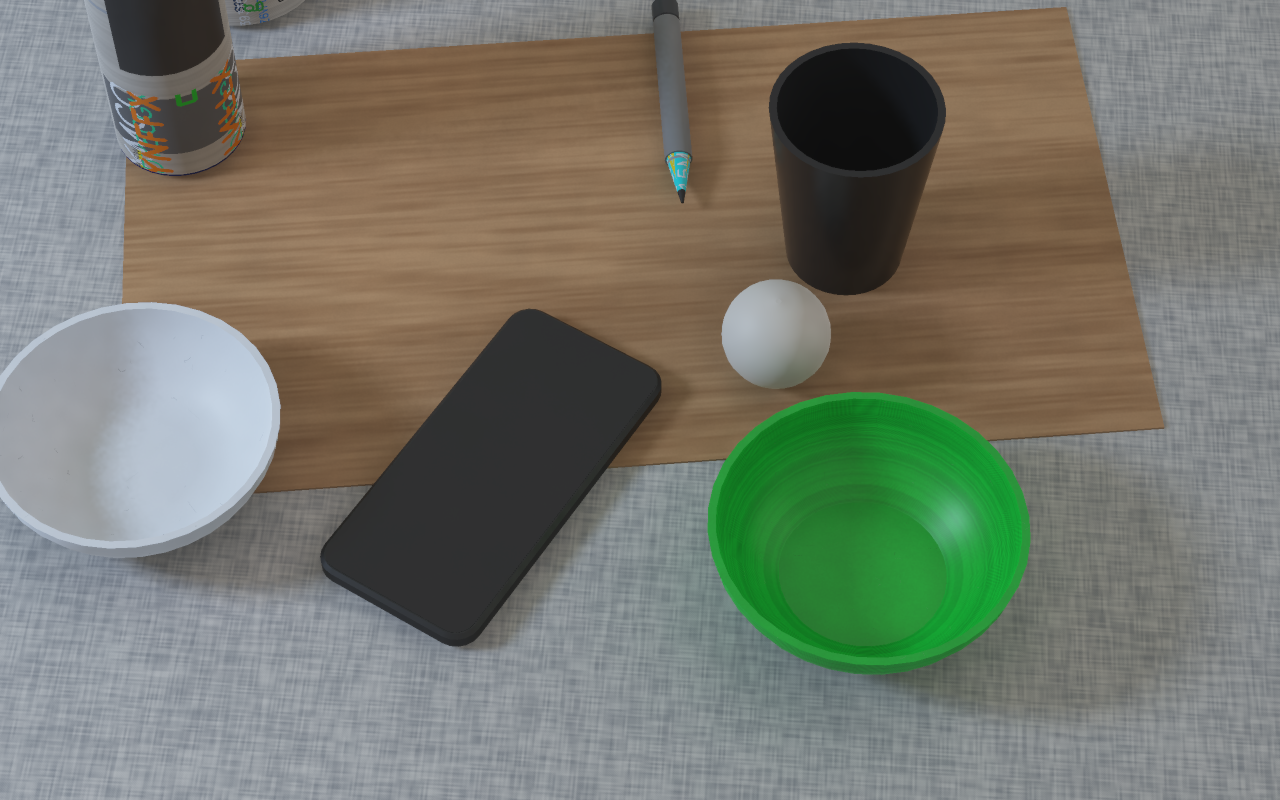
the ball grasp width: 4cm
the bowl at pixel [135, 429] depth value: 106cm
